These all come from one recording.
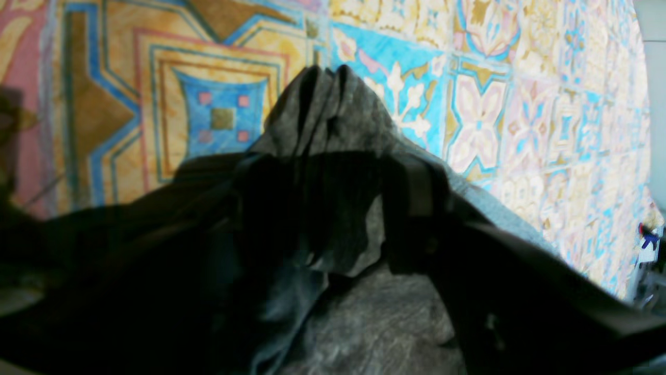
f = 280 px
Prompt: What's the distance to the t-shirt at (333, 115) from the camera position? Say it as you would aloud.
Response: five inches

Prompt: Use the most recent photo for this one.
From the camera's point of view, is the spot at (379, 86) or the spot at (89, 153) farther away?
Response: the spot at (379, 86)

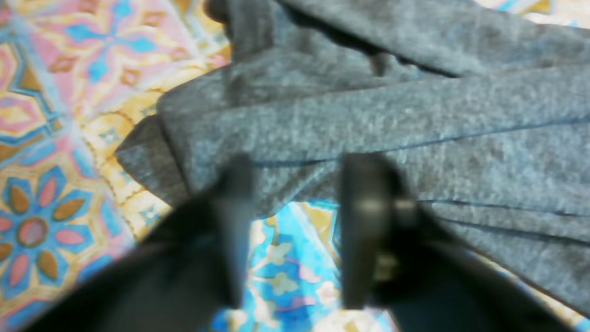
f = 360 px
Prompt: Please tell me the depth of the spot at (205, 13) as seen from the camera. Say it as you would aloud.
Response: ten inches

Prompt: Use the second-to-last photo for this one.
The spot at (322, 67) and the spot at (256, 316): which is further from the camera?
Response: the spot at (322, 67)

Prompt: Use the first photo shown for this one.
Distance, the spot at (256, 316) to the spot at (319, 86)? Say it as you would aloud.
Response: four inches

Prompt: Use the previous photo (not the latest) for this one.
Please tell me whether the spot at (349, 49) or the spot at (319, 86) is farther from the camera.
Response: the spot at (349, 49)

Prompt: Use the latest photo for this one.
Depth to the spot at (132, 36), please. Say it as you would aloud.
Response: ten inches

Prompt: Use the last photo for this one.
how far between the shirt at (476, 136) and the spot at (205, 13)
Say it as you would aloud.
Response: eight inches

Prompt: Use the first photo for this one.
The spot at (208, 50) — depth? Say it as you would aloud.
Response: four inches

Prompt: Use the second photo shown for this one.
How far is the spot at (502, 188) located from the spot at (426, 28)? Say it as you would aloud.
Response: four inches

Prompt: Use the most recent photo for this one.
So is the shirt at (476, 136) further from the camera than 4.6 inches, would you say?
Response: yes

